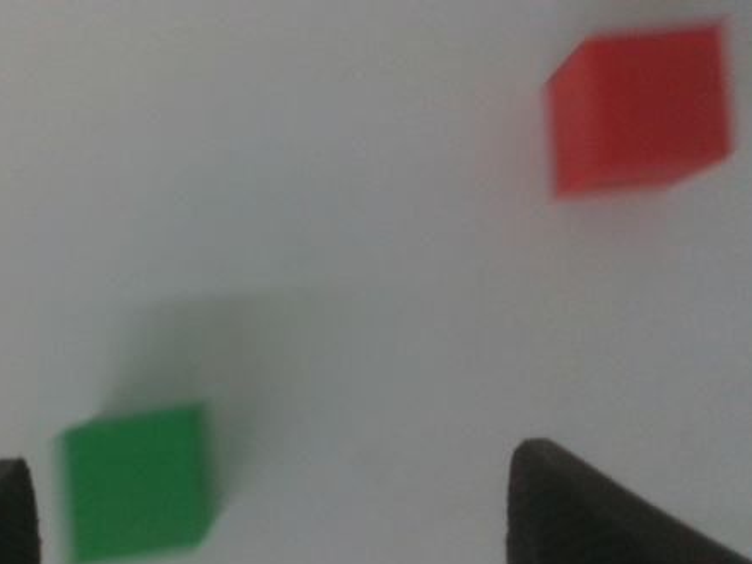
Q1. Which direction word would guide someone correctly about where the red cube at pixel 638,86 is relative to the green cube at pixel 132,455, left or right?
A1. right

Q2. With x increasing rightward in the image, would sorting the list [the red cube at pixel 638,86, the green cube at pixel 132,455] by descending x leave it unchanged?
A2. yes

